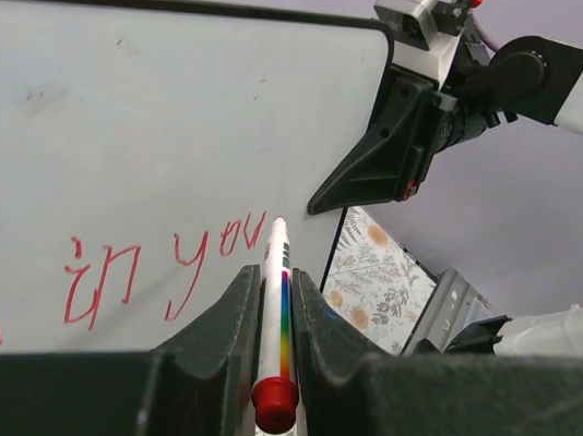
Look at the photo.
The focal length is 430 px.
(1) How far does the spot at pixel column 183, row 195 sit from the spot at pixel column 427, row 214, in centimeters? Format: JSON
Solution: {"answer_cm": 56.1}
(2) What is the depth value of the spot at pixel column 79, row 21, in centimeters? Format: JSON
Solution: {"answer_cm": 16.5}
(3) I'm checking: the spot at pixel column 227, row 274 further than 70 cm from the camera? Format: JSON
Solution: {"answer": false}
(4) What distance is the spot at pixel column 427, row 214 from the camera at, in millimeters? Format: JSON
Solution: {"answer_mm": 726}
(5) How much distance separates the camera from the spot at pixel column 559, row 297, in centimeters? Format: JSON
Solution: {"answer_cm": 66.9}
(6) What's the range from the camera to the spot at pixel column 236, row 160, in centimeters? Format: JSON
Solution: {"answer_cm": 26.0}
